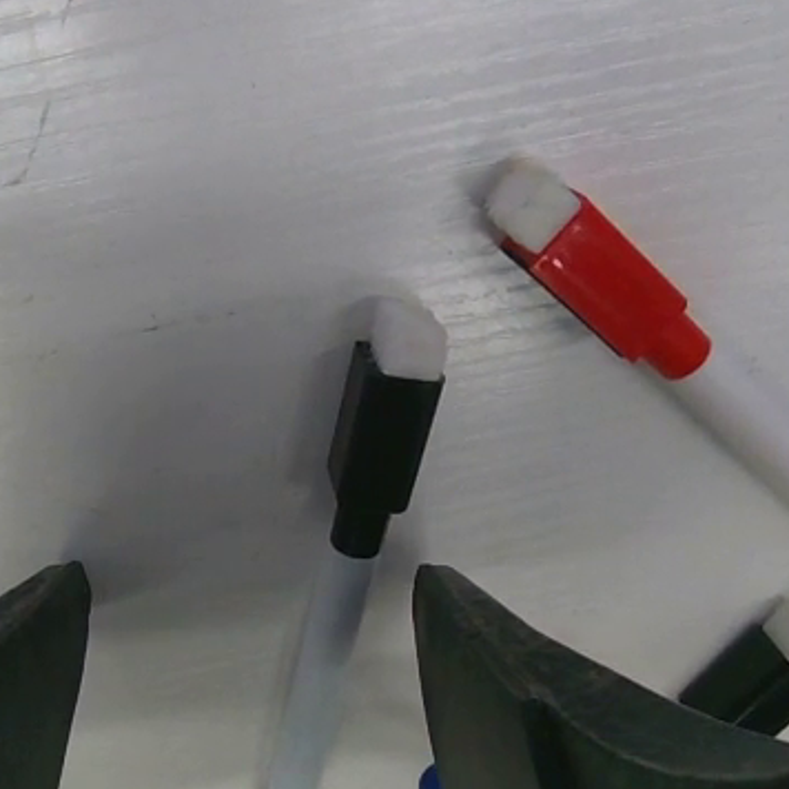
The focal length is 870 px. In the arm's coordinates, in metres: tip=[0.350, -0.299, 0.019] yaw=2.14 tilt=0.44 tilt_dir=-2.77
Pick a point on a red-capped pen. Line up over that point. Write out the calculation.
Red-capped pen: at (619, 295)
Going straight down, the gripper lands at: (248, 574)
Error right in the image ~ 0.052 m
Error up in the image ~ 0.051 m
Image right, in the arm's axes = (cos(yaw), sin(yaw)) = (cos(2.14), sin(2.14)) = (-0.539, 0.842)
Image up, in the arm's axes = (-sin(yaw), cos(yaw)) = (-0.842, -0.539)
Move = error right * image right + error up * image up = 0.052 * (-0.539, 0.842) + 0.051 * (-0.842, -0.539) = (-0.071, 0.016) m
Goal = tip + move = (0.350, -0.299) + (-0.071, 0.016) = (0.279, -0.283) m
Distance to move = sqrt((-0.071)**2 + 0.016**2) = 0.073 m
Already lined up (within 0.02 m)? 0.073 >= 0.02, so no
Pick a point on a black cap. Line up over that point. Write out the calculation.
Black cap: at (384, 433)
Going straight down, the gripper lands at: (248, 574)
Error right in the image ~ 0.020 m
Error up in the image ~ 0.031 m
Image right, in the arm's axes = (cos(yaw), sin(yaw)) = (cos(2.14), sin(2.14)) = (-0.539, 0.842)
Image up, in the arm's axes = (-sin(yaw), cos(yaw)) = (-0.842, -0.539)
Move = error right * image right + error up * image up = 0.020 * (-0.539, 0.842) + 0.031 * (-0.842, -0.539) = (-0.037, 0.000) m
Goal = tip + move = (0.350, -0.299) + (-0.037, 0.000) = (0.313, -0.299) m
Distance to move = sqrt((-0.037)**2 + 0.000**2) = 0.037 m
Already lined up (within 0.02 m)? 0.037 >= 0.02, so no
